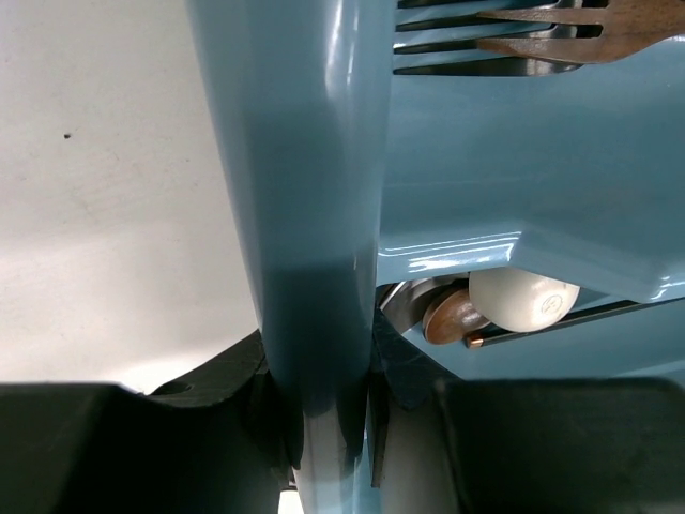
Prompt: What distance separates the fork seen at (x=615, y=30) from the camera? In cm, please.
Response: 12.4

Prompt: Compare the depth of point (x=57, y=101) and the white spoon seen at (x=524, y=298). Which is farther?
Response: white spoon seen at (x=524, y=298)

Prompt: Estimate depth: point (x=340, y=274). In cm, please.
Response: 7.0

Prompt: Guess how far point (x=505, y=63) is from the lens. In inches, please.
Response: 5.1

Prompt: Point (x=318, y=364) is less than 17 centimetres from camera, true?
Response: yes

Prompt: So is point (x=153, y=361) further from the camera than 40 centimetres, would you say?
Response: no

